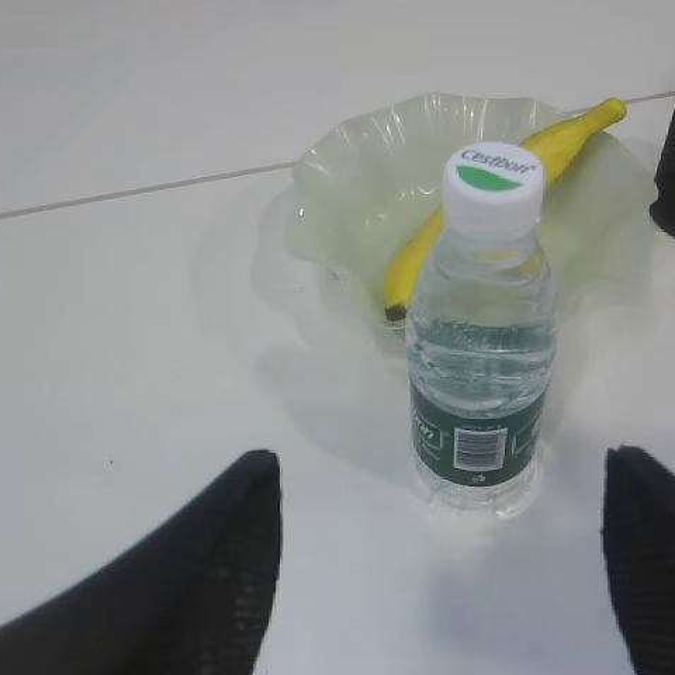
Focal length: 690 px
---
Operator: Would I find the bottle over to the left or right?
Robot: right
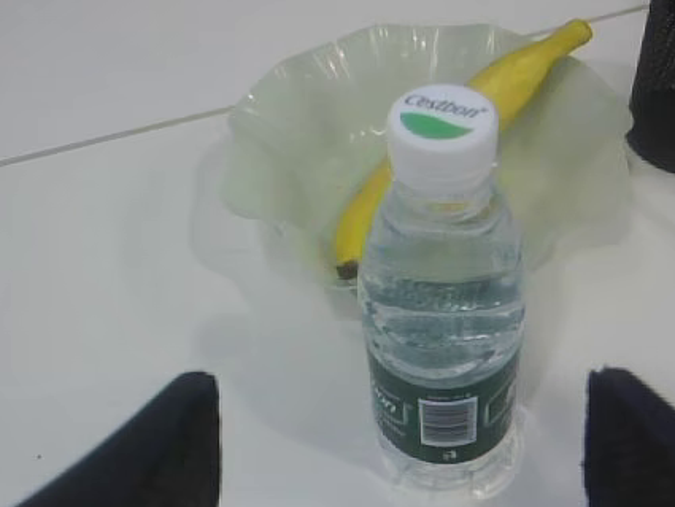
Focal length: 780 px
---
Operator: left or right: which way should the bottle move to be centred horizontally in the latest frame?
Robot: left
